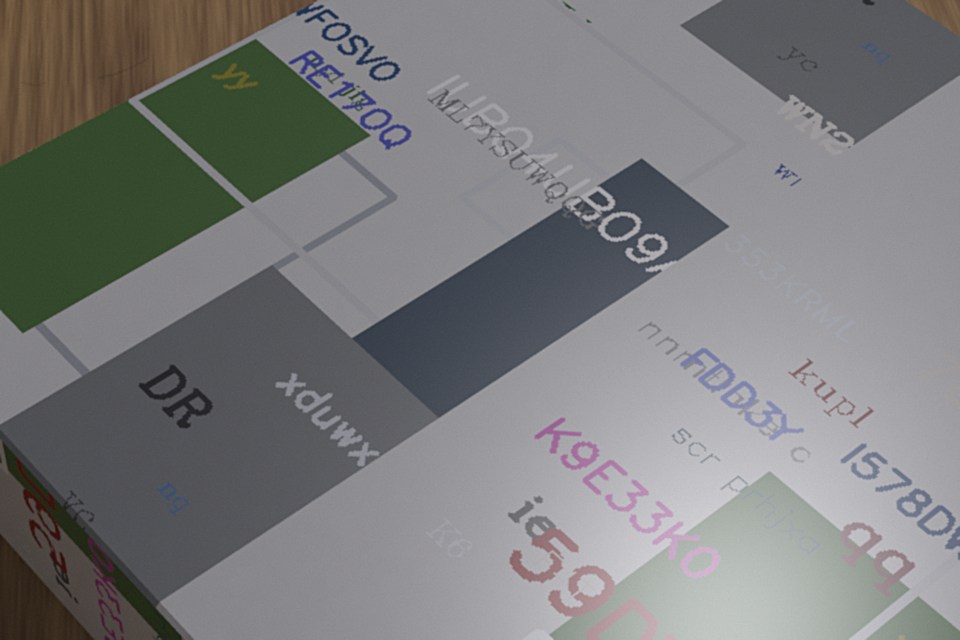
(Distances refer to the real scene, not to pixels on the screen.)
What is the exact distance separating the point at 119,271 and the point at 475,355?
63 millimetres

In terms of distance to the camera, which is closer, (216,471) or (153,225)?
(216,471)

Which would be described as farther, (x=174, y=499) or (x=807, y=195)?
(x=807, y=195)

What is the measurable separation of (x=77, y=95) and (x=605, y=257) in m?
0.133

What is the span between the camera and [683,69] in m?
0.404

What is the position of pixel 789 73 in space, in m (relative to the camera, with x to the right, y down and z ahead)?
(0.058, -0.046, 0.405)

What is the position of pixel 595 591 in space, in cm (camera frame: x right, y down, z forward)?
(1.7, 4.1, 32.5)

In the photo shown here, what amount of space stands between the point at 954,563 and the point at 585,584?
0.188 ft

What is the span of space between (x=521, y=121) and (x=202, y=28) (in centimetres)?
9.8

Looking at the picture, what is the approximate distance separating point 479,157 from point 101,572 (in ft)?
0.341

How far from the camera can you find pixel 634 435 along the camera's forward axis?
34.6 centimetres

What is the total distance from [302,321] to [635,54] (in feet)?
0.298

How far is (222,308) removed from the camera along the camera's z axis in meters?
0.360

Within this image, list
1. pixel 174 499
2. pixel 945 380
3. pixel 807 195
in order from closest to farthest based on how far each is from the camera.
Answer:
pixel 174 499 → pixel 945 380 → pixel 807 195

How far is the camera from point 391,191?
380mm

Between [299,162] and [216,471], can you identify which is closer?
[216,471]

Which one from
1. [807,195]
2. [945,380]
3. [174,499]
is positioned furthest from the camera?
[807,195]

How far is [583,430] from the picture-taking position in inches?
13.62

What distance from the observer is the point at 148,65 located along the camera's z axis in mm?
452

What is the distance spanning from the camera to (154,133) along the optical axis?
1.271ft

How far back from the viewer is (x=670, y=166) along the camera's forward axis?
38.7 cm

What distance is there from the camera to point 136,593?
0.325 metres

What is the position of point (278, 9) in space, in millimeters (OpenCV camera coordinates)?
(-43, -67, 465)
